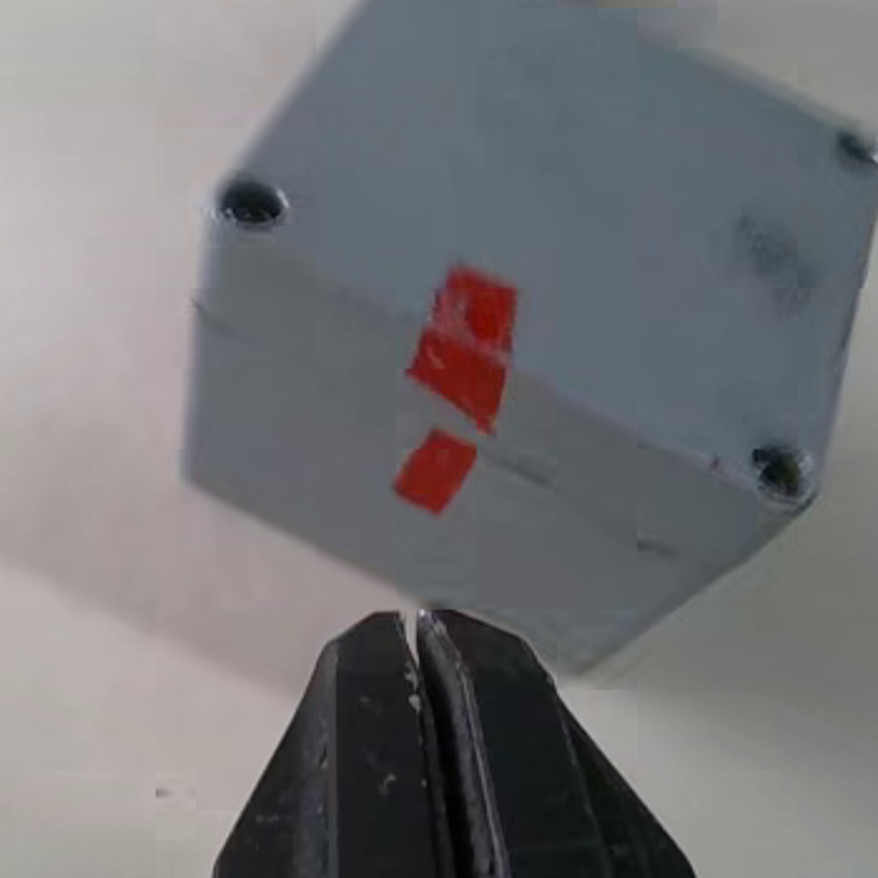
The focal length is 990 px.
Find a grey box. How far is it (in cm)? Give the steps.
Pixel: (520, 204)
Opposite edges: (241, 166), (824, 454)
Apparent span = √((824 - 241)² + (454 - 166)²) = 650 px
Physical span ≈ 7.4 cm
Distance from the camera = focal length · physical span / apparent span = 990 · 7.4 / 650 = 11.3 cm
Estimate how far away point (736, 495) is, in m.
0.110
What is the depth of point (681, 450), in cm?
10.8
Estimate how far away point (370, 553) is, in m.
0.152
